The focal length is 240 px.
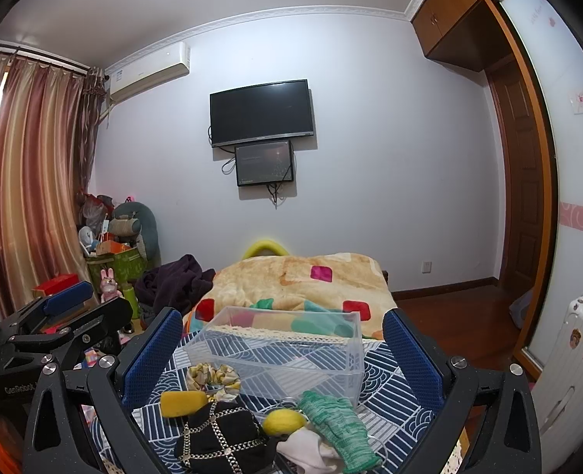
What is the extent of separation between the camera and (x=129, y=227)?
1574 millimetres

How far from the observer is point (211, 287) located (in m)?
0.885

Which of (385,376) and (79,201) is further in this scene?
(79,201)

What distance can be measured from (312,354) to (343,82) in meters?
1.776

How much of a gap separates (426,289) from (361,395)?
5.859 feet

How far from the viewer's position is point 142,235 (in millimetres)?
1619

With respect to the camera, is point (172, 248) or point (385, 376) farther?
point (172, 248)

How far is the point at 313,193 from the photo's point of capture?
165.8 centimetres

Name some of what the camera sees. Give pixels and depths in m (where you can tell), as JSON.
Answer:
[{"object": "green glove", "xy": [337, 426], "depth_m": 0.172}, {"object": "white cloth", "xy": [312, 455]}, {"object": "suitcase", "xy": [567, 379]}]

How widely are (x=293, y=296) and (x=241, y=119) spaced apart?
4.319 feet

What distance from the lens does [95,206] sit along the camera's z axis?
1.553 meters

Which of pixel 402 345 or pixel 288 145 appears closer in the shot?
pixel 402 345

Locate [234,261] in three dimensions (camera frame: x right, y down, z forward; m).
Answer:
(-0.437, 0.184, 1.792)

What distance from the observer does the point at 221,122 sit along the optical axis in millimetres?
1531

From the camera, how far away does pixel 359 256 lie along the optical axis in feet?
3.359

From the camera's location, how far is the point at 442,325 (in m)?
1.309

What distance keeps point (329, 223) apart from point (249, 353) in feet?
4.509

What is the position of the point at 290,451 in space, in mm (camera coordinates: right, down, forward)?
(2, 202, 159)
